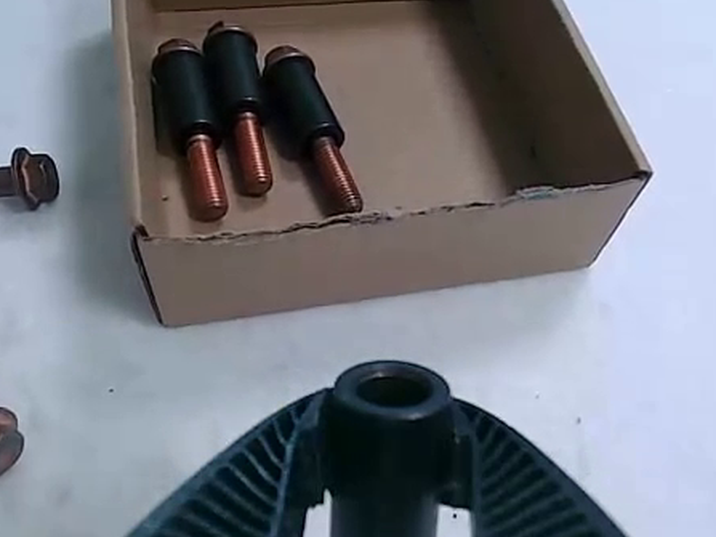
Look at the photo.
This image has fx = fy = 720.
<question>From the box at [374, 260], how far is pixel [532, 220]?
A. 0.05 m
B. 0.02 m
C. 0.10 m</question>
<answer>A</answer>
<question>Pixel [176, 452] from pixel [463, 444], distance?
A. 0.20 m
B. 0.11 m</question>
<answer>B</answer>
<question>Give me the range from the camera to pixel [176, 452].
A. 0.21 m
B. 0.10 m
C. 0.15 m</question>
<answer>A</answer>
<question>Which one is deeper in the image, the box at [374, 260] or pixel [463, 444]?
A. the box at [374, 260]
B. pixel [463, 444]</question>
<answer>A</answer>
<question>Relative to the camera, is pixel [446, 423] farther off than pixel [314, 164]?
A. Yes
B. No</question>
<answer>B</answer>
<question>Estimate the distance between the camera and pixel [127, 324].
A. 0.23 m
B. 1.09 m
C. 0.11 m
D. 0.50 m</question>
<answer>A</answer>
